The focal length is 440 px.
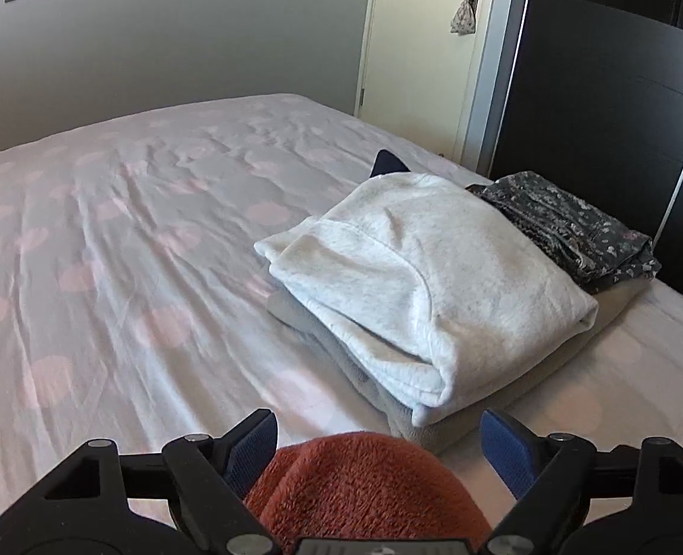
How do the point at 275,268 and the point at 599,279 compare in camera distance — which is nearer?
the point at 275,268

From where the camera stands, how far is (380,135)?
1.04 metres

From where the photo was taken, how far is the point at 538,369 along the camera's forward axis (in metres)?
0.41

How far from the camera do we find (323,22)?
2041 mm

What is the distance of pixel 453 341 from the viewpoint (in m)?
0.31

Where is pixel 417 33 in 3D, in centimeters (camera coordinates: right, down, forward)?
(35.2, -121.9, 192.7)

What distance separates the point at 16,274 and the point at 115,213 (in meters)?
0.19

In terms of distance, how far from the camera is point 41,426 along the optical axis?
317 millimetres

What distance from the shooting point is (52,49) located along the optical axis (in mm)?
1419

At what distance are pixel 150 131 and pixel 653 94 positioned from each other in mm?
1610

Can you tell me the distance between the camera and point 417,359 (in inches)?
13.46

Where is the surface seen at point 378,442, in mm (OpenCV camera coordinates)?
(18, 85, 216)

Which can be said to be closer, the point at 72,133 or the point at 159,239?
the point at 159,239

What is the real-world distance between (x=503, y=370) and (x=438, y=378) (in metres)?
0.06

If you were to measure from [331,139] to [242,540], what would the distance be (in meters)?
1.00

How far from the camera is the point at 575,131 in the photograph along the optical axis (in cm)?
151.6

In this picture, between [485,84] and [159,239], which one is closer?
[159,239]

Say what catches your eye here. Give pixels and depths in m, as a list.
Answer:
- rust fleece (367, 485): 0.187 m
- bed (100, 247): 0.551 m
